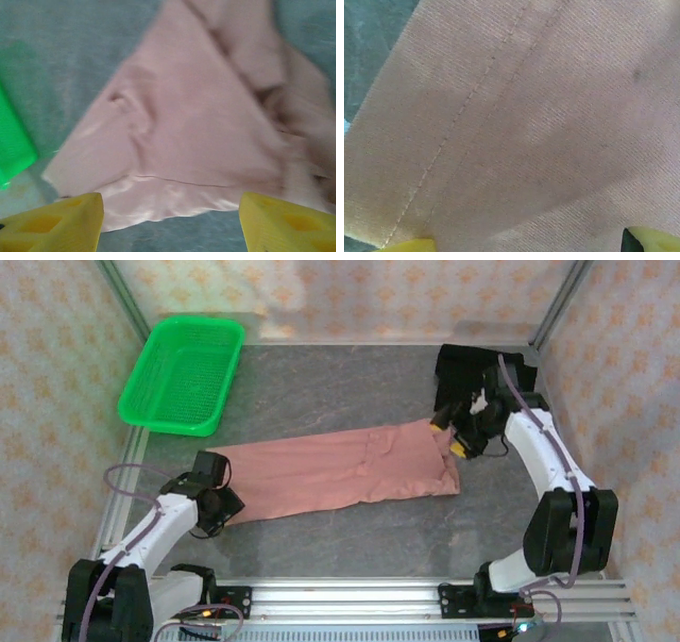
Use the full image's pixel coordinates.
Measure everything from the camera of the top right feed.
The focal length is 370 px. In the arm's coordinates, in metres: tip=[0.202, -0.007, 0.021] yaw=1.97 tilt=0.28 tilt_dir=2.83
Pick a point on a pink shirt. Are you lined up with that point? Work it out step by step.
Pink shirt: at (602, 74)
Where the gripper would land: (521, 225)
Error right in the image ≈ 0.023 m
Error up in the image ≈ 0.042 m
Image right, in the arm's axes = (cos(yaw), sin(yaw)) = (cos(1.97), sin(1.97)) = (-0.389, 0.921)
Image up, in the arm's axes = (-sin(yaw), cos(yaw)) = (-0.921, -0.389)
Move = error right · image right + error up · image up = 0.023 · (-0.389, 0.921) + 0.042 · (-0.921, -0.389) = (-0.048, 0.005) m
Target = tip + move = (0.202, -0.007) + (-0.048, 0.005) = (0.154, -0.002) m
Length of the move = √((-0.048)² + 0.005²) = 0.048 m
Lined up (within 0.02 m)? 0.048 ≥ 0.02, so no
